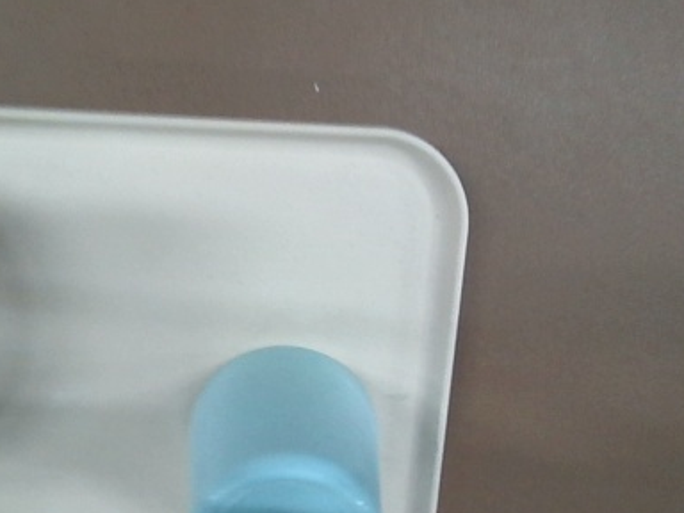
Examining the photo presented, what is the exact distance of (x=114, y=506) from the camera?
10.53 inches

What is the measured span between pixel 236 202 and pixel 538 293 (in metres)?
0.122

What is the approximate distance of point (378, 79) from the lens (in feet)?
0.843

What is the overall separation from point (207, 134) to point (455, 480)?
0.170m

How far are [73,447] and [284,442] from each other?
10.9 centimetres

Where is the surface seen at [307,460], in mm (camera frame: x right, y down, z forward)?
(-10, 59, 195)

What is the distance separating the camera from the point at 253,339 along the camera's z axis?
0.263 m

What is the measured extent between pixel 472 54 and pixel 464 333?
0.342 feet

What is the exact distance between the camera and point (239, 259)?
25.8cm

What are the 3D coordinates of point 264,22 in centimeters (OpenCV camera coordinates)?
(-2.8, -8.2, 24.9)

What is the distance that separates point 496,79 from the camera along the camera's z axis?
10.33 inches

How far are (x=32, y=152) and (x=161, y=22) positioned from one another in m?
0.065

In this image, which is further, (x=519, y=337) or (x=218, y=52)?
(x=519, y=337)

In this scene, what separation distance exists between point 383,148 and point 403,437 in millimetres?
114

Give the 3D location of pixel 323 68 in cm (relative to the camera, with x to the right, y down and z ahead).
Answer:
(-0.7, -6.7, 25.4)

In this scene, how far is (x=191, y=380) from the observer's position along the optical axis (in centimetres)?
26.3

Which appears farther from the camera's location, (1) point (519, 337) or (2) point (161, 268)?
(1) point (519, 337)

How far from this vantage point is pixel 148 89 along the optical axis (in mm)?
248

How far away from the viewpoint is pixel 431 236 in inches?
10.43

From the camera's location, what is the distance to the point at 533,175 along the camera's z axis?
0.883 feet
